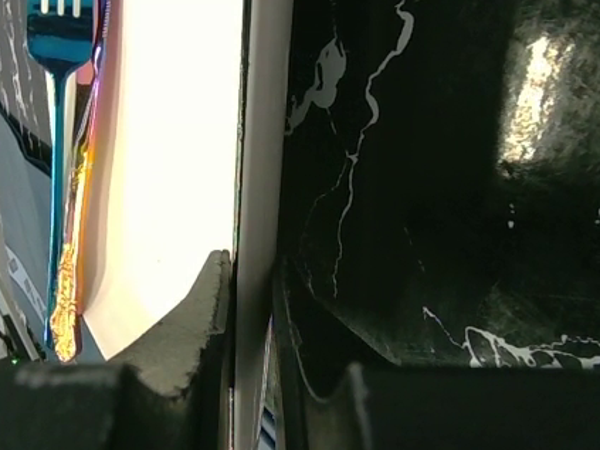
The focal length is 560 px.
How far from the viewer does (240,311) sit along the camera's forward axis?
0.126m

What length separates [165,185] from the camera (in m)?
0.186

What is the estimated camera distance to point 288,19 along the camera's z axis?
12.0 cm

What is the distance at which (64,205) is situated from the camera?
21.5cm

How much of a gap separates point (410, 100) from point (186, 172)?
0.076 m

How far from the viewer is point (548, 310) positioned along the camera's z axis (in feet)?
0.411

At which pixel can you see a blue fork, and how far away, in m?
[60, 58], 0.193 m

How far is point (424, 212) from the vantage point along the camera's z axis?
5.67 inches

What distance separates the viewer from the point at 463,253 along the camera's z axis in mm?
139

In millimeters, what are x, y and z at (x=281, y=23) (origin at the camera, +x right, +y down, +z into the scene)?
(-4, -44, 118)

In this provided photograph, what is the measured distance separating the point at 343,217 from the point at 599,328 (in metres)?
0.073

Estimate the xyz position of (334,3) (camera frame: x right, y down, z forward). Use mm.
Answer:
(9, -59, 147)

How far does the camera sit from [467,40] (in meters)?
0.121

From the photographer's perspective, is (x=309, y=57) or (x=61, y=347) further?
(x=61, y=347)

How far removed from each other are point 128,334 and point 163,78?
0.341 ft

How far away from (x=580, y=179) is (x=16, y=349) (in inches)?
34.35

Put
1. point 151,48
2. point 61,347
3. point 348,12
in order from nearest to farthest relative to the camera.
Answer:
point 348,12
point 151,48
point 61,347

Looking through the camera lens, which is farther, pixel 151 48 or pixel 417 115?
pixel 151 48
